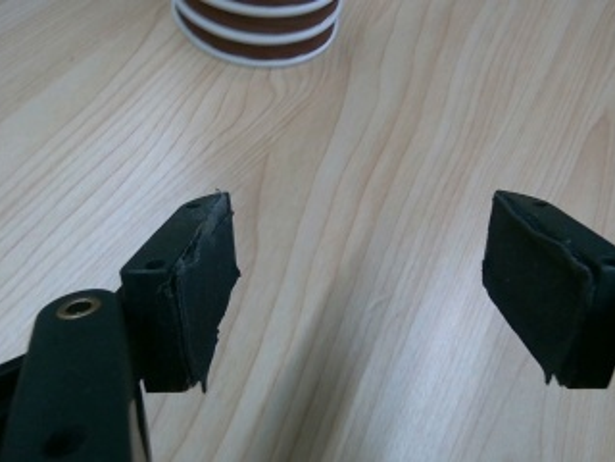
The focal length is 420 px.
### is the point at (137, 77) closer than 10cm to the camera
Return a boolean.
false

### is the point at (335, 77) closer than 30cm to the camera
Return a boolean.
true

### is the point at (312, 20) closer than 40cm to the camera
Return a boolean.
true

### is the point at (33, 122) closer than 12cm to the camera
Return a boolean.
false

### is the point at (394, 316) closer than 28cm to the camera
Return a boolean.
true

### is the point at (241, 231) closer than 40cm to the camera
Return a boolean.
true

